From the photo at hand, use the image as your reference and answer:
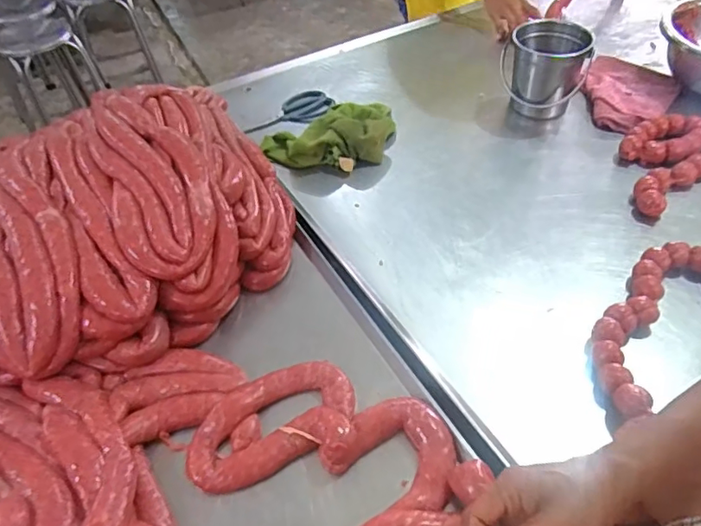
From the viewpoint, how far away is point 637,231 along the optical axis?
0.790m

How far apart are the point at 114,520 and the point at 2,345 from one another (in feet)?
0.799

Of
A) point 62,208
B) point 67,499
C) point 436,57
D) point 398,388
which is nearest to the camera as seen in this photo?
point 67,499

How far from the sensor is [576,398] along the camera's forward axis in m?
0.615

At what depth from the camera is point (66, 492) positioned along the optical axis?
0.540 meters

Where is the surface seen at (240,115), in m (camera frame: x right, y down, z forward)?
(-0.217, -0.291, 1.087)

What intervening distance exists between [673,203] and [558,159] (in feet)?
0.633

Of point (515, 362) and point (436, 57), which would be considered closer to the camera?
point (515, 362)

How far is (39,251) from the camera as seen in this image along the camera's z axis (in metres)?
0.677

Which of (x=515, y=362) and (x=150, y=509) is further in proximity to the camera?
(x=515, y=362)

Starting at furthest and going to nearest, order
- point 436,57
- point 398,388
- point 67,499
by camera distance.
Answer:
point 436,57 → point 398,388 → point 67,499

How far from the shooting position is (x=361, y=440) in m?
0.587

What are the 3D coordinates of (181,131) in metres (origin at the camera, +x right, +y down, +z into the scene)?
(-0.247, -0.192, 0.808)

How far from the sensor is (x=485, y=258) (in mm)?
775

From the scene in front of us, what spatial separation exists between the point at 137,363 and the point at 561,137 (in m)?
0.791

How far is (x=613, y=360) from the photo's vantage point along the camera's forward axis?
61.7cm

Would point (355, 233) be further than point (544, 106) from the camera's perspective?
No

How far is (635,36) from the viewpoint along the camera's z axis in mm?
1197

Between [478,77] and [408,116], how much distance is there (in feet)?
0.821

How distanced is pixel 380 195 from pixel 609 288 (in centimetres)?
37.0

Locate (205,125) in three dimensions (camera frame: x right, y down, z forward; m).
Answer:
(-0.228, -0.215, 0.865)

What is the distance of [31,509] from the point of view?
51.8cm

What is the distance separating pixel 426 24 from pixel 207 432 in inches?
42.39
